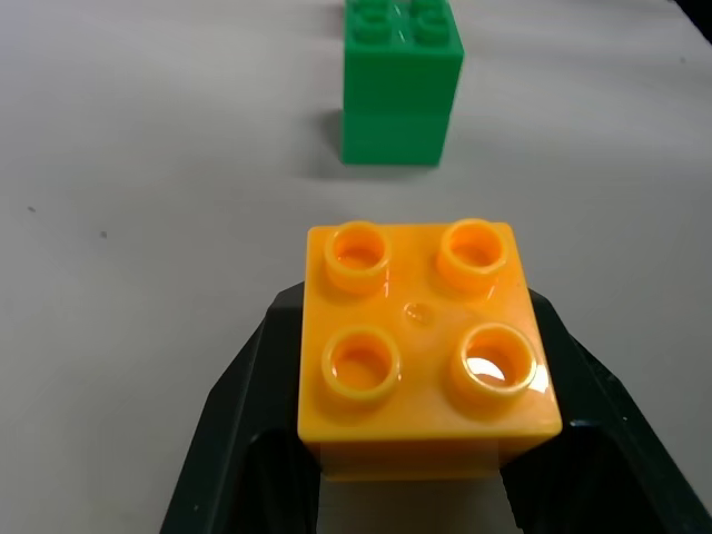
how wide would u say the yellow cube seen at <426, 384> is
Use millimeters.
35 millimeters
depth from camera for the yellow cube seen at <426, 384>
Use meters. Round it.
0.06 meters
